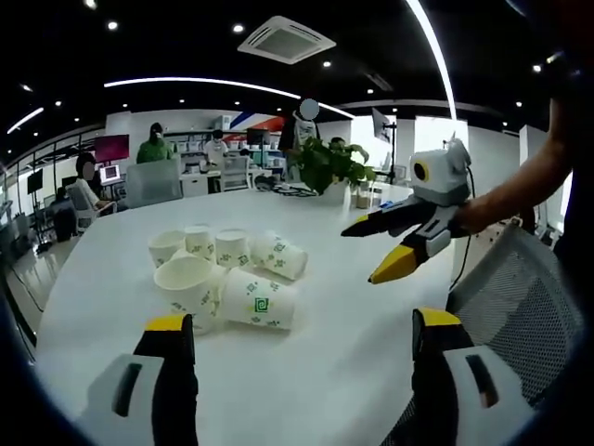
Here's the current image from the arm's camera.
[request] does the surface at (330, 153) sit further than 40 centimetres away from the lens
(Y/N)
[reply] Y
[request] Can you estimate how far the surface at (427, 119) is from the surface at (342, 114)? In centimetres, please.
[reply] That's roughly 278.5 centimetres.
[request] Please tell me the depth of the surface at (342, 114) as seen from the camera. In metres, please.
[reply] Looks like 5.693 metres.
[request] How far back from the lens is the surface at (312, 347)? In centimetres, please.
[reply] Roughly 19.7 centimetres.
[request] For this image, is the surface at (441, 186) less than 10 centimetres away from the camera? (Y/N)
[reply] N
